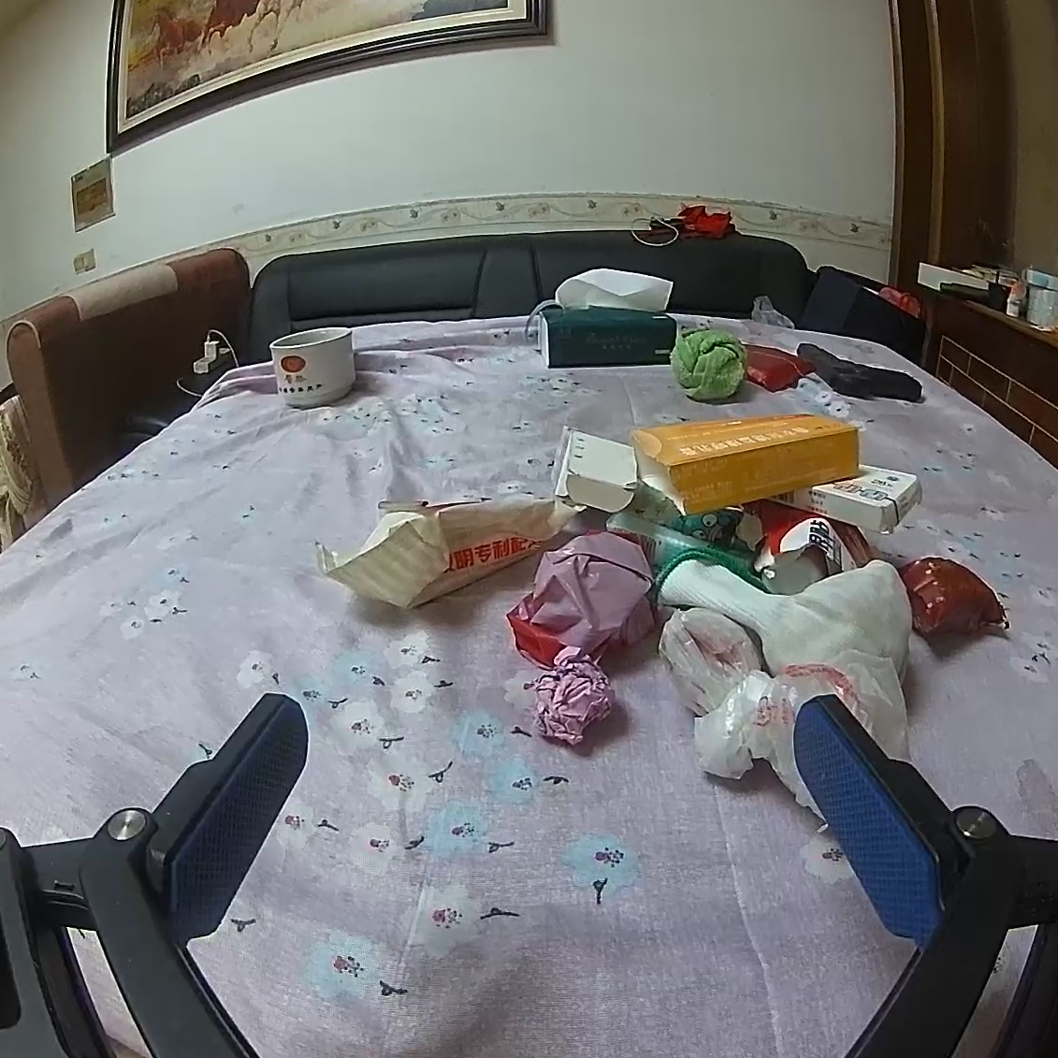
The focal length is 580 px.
[request] quick one: does the mug move right or left to get to the pink ball?
[reply] right
[request] Tell me: right or left, which way does the orange box at 747,461 have to move to be centred across the width of the photo?
[reply] left
[request] Ignoring horizontal offset, is the orange box at 747,461 down or up from the pink ball in the frame?
[reply] up
[request] Quick one: the pink ball narrower than 53 millimetres? (yes/no)
[reply] yes
